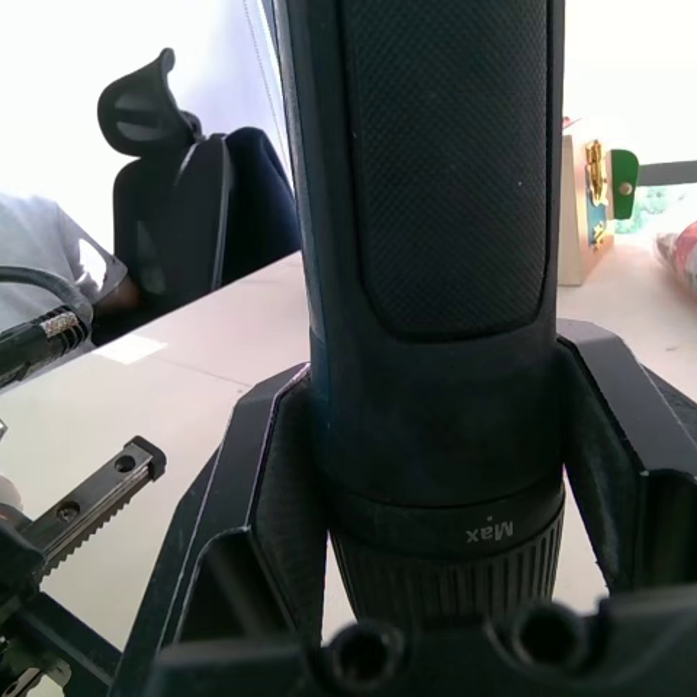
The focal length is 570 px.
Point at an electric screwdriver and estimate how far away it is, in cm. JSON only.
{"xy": [423, 102], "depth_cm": 6.0}
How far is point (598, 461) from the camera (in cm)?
6.7
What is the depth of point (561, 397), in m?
0.08
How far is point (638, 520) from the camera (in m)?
0.06
